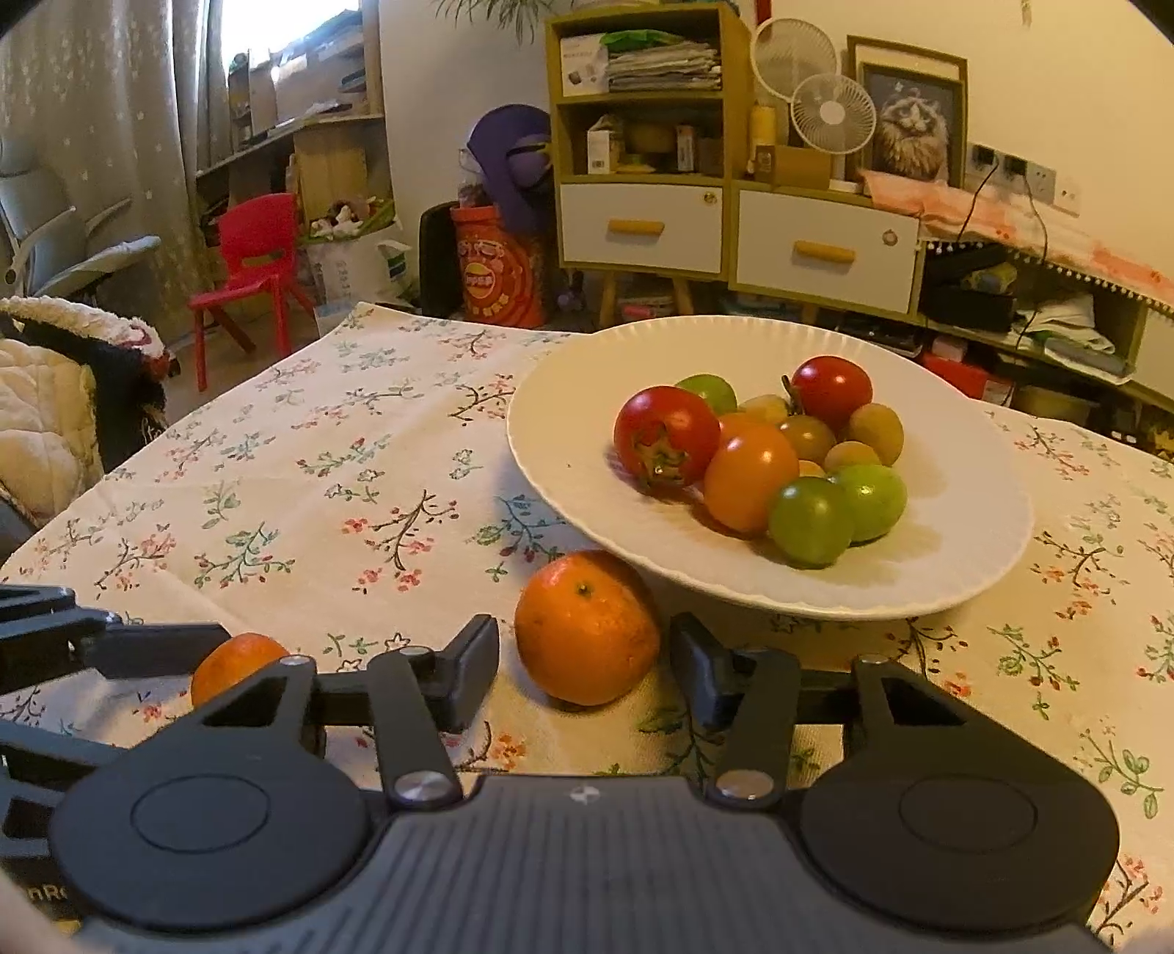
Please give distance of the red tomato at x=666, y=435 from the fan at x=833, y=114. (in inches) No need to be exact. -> Measured in 3D, the distance from the red tomato at x=666, y=435 to the fan at x=833, y=114 is 44 inches.
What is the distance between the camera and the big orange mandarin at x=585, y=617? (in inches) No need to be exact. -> The big orange mandarin at x=585, y=617 sits 5 inches from the camera.
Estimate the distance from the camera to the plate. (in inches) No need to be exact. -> The picture puts the plate at a depth of 6 inches.
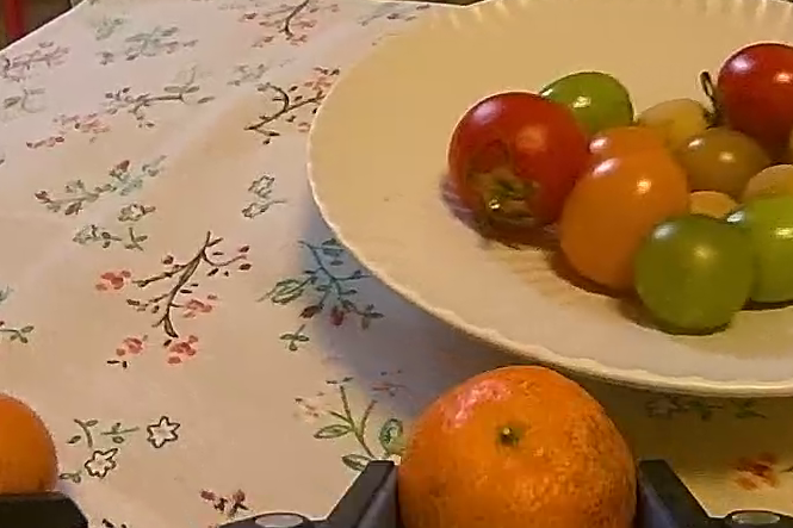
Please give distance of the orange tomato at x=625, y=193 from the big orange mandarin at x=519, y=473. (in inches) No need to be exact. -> Measured in 3D, the distance from the orange tomato at x=625, y=193 to the big orange mandarin at x=519, y=473 is 4 inches.
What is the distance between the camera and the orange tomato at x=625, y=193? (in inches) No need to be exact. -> The orange tomato at x=625, y=193 sits 9 inches from the camera.
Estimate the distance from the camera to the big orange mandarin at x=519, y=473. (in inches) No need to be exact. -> The picture puts the big orange mandarin at x=519, y=473 at a depth of 5 inches.
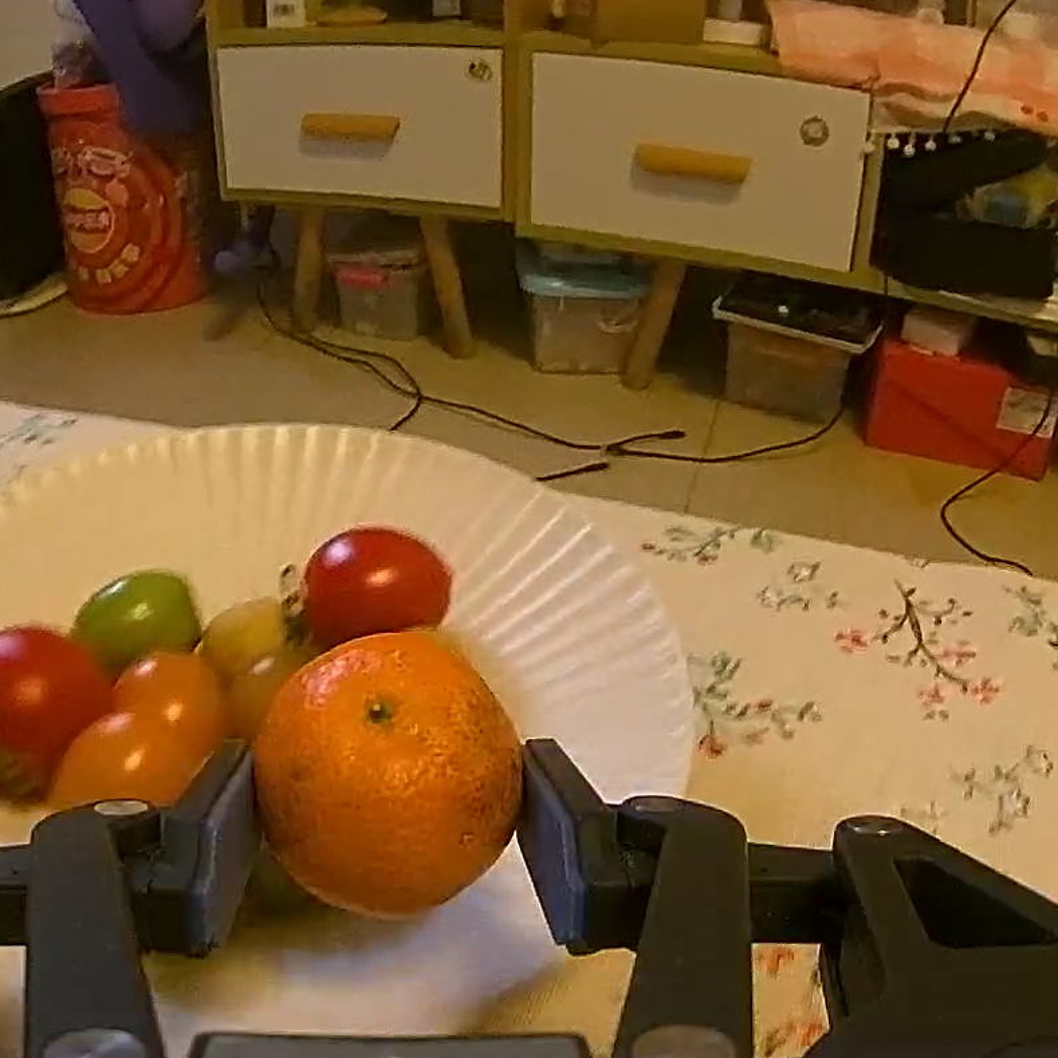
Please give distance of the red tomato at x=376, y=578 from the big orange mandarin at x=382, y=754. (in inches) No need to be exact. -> Measured in 3D, the distance from the red tomato at x=376, y=578 to the big orange mandarin at x=382, y=754 is 5 inches.
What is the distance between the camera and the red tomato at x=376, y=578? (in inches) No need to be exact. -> The red tomato at x=376, y=578 sits 10 inches from the camera.
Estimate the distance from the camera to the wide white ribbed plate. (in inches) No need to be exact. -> The picture puts the wide white ribbed plate at a depth of 10 inches.
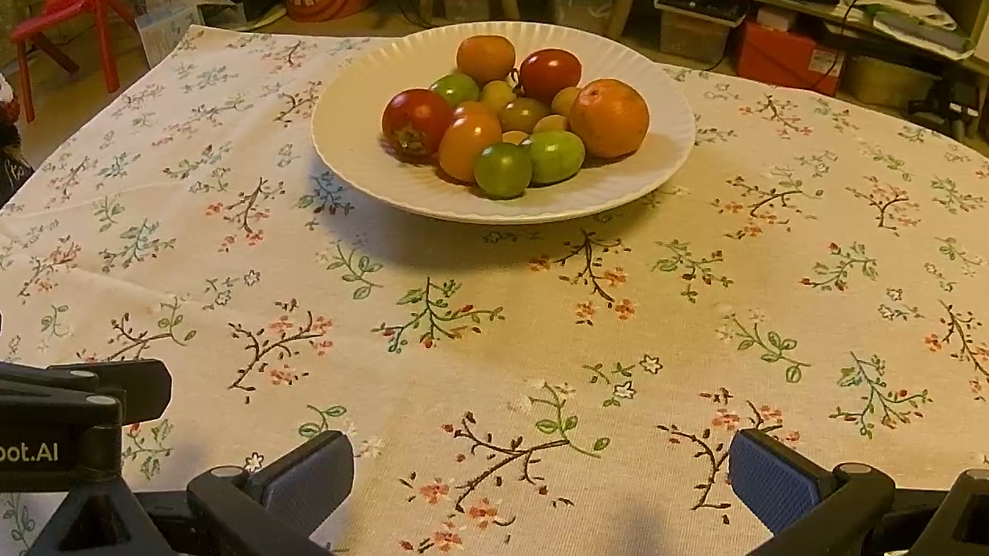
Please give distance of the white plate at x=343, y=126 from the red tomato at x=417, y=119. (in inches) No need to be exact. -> Measured in 3D, the distance from the white plate at x=343, y=126 to the red tomato at x=417, y=119 is 2 inches.
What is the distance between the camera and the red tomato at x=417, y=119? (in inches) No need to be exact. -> The red tomato at x=417, y=119 sits 11 inches from the camera.
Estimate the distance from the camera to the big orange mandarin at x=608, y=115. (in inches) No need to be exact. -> The picture puts the big orange mandarin at x=608, y=115 at a depth of 11 inches.
